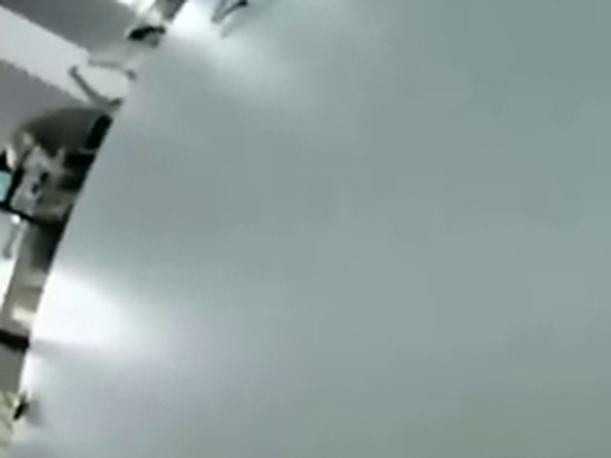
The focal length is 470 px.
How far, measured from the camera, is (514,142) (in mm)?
167

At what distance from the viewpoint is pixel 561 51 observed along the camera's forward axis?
0.564 ft

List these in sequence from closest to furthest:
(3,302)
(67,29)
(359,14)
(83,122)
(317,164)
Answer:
(317,164)
(359,14)
(3,302)
(83,122)
(67,29)

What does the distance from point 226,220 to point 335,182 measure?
0.312 ft

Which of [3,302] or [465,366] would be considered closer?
[465,366]

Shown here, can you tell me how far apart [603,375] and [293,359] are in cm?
12.5

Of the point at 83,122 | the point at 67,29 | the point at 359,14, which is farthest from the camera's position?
the point at 67,29

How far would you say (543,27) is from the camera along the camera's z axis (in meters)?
0.19

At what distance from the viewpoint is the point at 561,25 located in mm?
179

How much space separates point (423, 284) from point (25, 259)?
2135 mm

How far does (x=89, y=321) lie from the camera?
1.424 feet

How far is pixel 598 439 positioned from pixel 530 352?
0.110 feet

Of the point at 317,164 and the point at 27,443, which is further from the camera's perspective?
the point at 27,443

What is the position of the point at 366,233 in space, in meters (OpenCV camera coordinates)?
(0.026, 0.002, 0.201)

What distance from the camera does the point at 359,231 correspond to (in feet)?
0.67

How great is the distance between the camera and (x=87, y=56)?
3.82m

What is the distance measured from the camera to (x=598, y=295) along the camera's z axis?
0.12m

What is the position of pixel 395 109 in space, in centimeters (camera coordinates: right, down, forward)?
(4.3, -6.2, 23.0)

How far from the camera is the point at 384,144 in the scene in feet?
0.73

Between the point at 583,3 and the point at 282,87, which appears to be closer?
the point at 583,3

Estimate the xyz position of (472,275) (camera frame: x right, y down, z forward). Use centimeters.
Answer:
(5.7, 1.5, 15.2)

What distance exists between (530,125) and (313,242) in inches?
4.41

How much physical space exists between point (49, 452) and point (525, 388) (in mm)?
473
